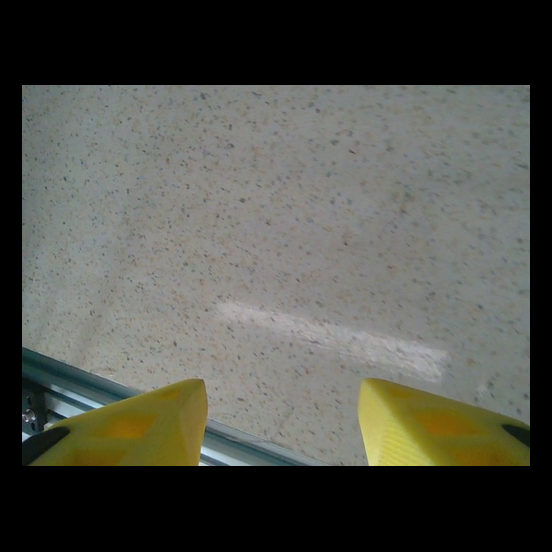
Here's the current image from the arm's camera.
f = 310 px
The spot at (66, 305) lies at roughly 31.1cm from the camera.
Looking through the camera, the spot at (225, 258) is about 23.0cm away.
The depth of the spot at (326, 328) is 21.3cm.
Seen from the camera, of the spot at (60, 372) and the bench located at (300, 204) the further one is the spot at (60, 372).
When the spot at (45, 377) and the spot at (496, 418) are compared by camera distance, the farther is the spot at (45, 377).
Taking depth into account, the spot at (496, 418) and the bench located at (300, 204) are 16.0cm apart.
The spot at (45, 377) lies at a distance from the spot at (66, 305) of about 11.1cm.
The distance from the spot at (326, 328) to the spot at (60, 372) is 31.4cm.
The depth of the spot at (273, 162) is 20.1cm.
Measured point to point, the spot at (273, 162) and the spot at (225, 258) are 7.6cm apart.
